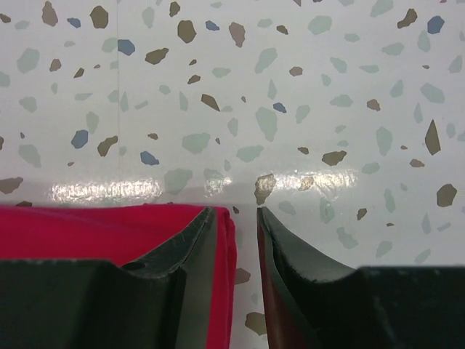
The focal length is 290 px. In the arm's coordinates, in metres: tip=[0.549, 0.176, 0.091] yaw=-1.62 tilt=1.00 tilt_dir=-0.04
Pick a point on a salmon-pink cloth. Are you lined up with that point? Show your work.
Salmon-pink cloth: at (118, 234)
Going straight down, the gripper lands at: (237, 213)
Gap right in the picture ~ -0.082 m
Gap up in the picture ~ -0.015 m
Picture right, in the arm's axes = (cos(yaw), sin(yaw)) = (cos(-1.62), sin(-1.62)) = (-0.049, -0.999)
Picture up, in the arm's axes = (-sin(yaw), cos(yaw)) = (0.999, -0.049)
Move = gap right * picture right + gap up * picture up = -0.082 * (-0.049, -0.999) + (-0.015) * (0.999, -0.049) = (-0.011, 0.083) m
Goal = tip + move = (0.549, 0.176) + (-0.011, 0.083) = (0.538, 0.259) m
Length of the move = sqrt((-0.011)**2 + 0.083**2) = 0.084 m
Lined up (within 0.02 m)? 0.084 >= 0.02, so no
